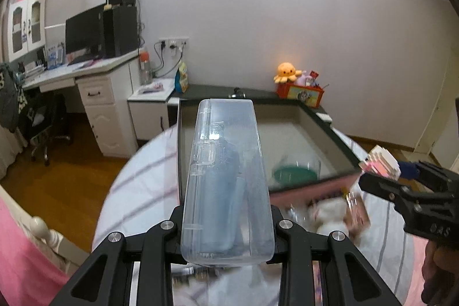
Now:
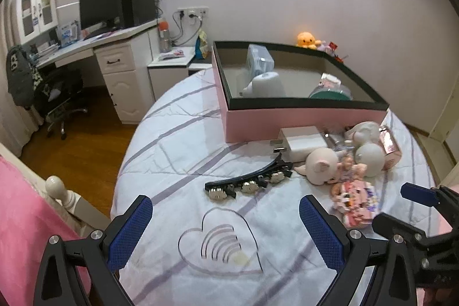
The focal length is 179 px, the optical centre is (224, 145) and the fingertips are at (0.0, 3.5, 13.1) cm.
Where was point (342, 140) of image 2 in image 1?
[304, 217]
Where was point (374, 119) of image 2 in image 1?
[345, 184]
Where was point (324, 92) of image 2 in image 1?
[287, 169]
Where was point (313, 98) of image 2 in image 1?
[271, 185]
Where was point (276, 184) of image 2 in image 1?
[228, 271]
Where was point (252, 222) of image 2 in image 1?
[203, 305]
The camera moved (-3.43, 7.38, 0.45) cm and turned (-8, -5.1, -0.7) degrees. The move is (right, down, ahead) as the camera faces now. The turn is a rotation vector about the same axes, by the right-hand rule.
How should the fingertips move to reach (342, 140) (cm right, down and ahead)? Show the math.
In image 1: (304, 217)
Lens distortion: too large to triangulate
Depth ≈ 20.0 cm
Right of the camera ≈ 15.8 cm
Down from the camera ≈ -0.6 cm
Offset = (right, down, depth) − fingertips = (15.8, -0.6, 20.0) − (0.0, 3.5, 13.1) = (15.8, -4.1, 6.9) cm
Would the fingertips close on that exact spot? no
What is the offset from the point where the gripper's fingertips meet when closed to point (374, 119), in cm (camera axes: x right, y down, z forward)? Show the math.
In image 1: (345, 184)
Lens distortion: too large to triangulate
Depth ≈ 21.3 cm
Right of the camera ≈ 24.5 cm
Down from the camera ≈ -4.2 cm
Offset = (right, down, depth) − fingertips = (24.5, -4.2, 21.3) − (0.0, 3.5, 13.1) = (24.5, -7.7, 8.2) cm
Would the fingertips close on that exact spot? no
